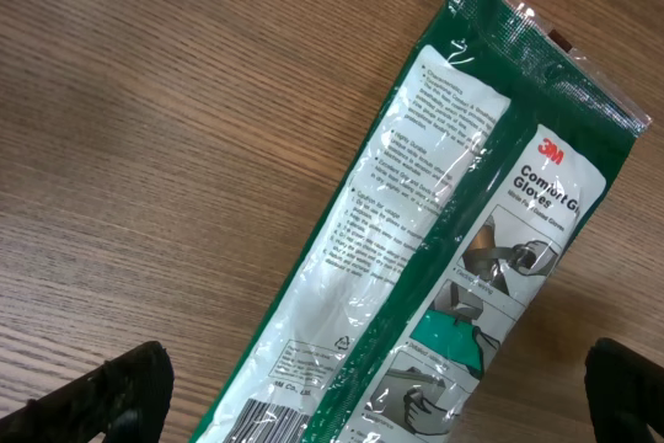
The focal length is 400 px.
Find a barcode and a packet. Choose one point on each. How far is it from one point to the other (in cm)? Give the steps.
Barcode: at (271, 423), depth: about 20.6 cm
Packet: at (505, 131), depth: about 20.1 cm
Difference in the image plane: about 19.3 cm
Depth difference = 20.6 - 20.1 = 0.5 cm
Distance = sqrt(difference in the image plane^2 + depth difference^2) = sqrt(19.3^2 + 0.5^2) = 19.3 cm
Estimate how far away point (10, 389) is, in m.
0.19
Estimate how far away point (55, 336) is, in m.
0.19
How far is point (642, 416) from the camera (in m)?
0.07
